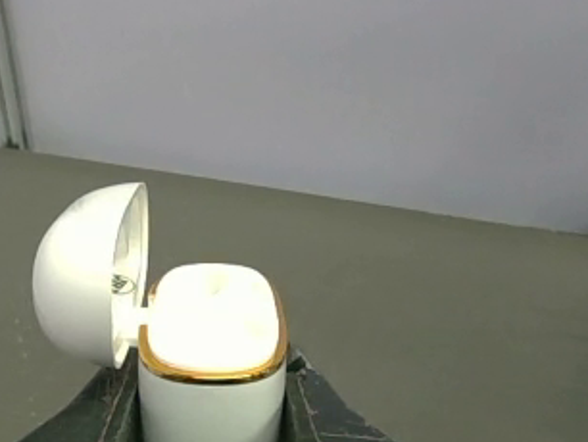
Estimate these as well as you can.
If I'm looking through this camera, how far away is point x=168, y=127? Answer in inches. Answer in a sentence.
From the lens, point x=168, y=127 is about 35.1 inches away.
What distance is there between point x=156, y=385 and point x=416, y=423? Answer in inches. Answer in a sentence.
The actual distance between point x=156, y=385 and point x=416, y=423 is close to 16.6 inches.
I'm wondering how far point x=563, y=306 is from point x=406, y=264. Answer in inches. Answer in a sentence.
A straight line from point x=406, y=264 to point x=563, y=306 would be 5.2 inches long.
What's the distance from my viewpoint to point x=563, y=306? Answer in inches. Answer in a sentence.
Point x=563, y=306 has a depth from the camera of 24.8 inches.
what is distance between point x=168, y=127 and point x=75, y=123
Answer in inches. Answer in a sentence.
The straight-line distance between point x=168, y=127 and point x=75, y=123 is 5.3 inches.
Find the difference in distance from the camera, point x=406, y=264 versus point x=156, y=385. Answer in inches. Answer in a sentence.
In this image, point x=406, y=264 is behind point x=156, y=385 by roughly 22.6 inches.
